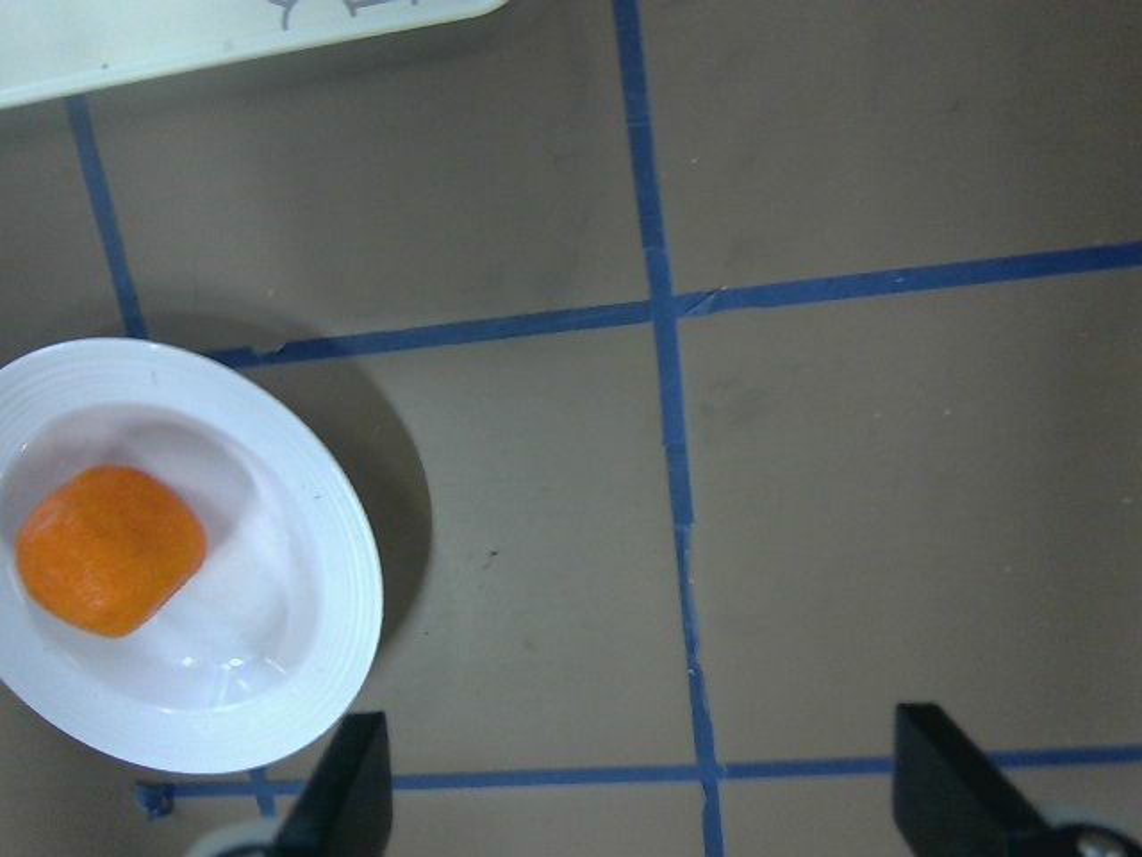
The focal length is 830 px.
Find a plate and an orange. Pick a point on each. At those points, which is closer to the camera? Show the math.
Plate: pixel (252, 661), depth ≈ 42.1 cm
Orange: pixel (109, 545), depth ≈ 34.9 cm
Comparison: 34.9 < 42.1
Closer: orange
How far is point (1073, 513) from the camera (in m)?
0.37
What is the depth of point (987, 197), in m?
0.34
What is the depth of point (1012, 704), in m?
0.40
